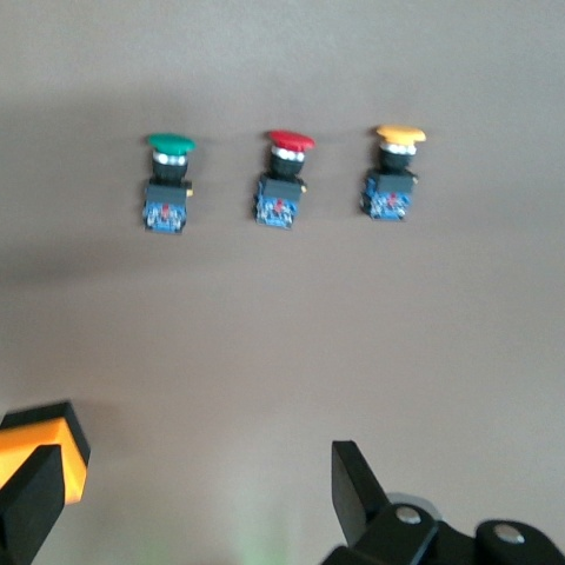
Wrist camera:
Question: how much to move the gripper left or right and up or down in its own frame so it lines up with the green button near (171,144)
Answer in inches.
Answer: 1.2 inches left, 5.8 inches up

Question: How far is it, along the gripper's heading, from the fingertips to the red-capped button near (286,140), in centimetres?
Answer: Approximately 22.2 centimetres

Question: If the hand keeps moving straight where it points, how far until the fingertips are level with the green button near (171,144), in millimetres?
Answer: Approximately 212 millimetres

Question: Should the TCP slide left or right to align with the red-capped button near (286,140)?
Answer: Right

